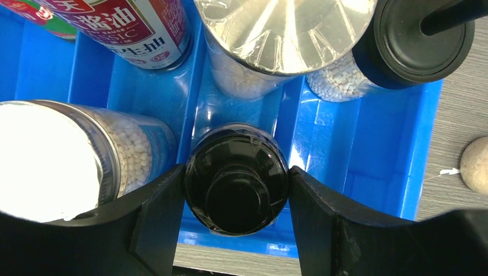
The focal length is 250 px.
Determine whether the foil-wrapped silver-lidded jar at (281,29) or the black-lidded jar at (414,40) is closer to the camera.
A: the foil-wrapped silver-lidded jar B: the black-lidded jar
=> A
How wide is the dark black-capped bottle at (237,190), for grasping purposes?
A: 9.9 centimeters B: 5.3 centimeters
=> B
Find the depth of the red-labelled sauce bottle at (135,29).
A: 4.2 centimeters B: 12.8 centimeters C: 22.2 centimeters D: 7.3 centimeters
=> B
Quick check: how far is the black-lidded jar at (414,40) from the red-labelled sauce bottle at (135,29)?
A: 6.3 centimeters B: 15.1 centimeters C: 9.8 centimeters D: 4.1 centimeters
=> B
